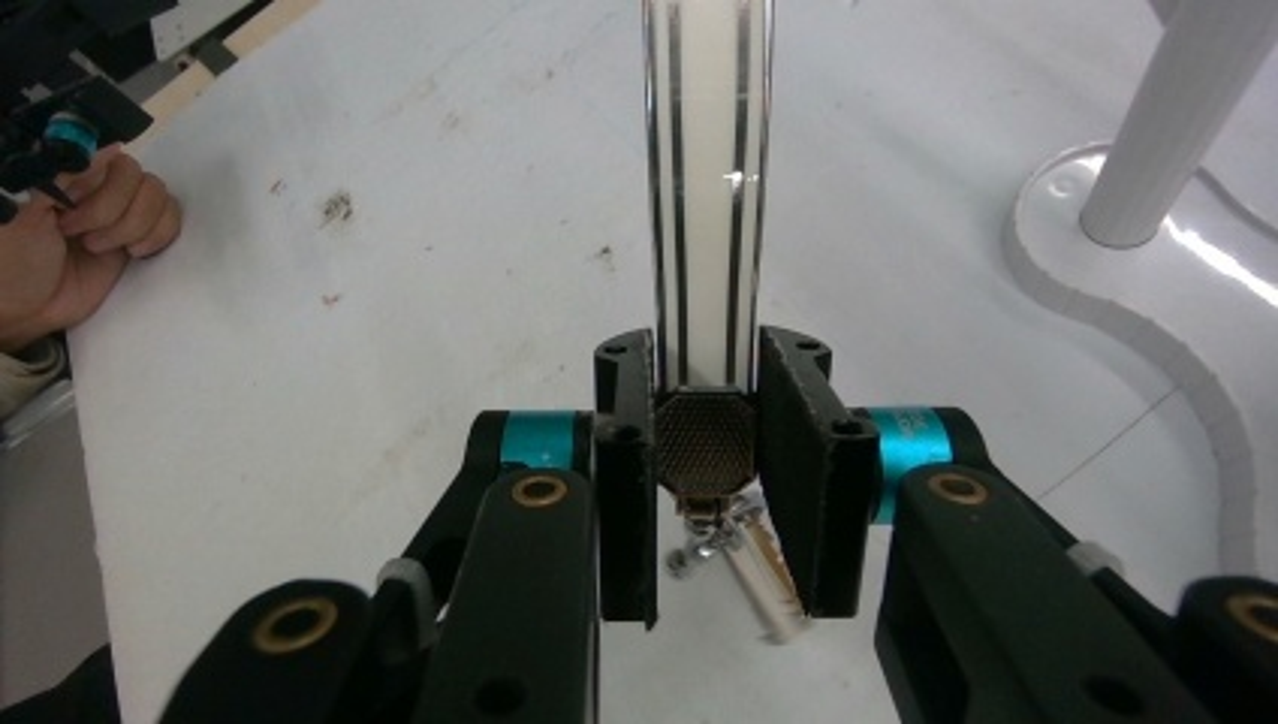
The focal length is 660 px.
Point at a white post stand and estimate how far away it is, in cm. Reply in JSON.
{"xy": [1222, 31], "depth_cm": 13.3}
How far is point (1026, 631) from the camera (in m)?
0.050
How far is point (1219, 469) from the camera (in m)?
0.175
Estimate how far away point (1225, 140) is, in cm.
20.3
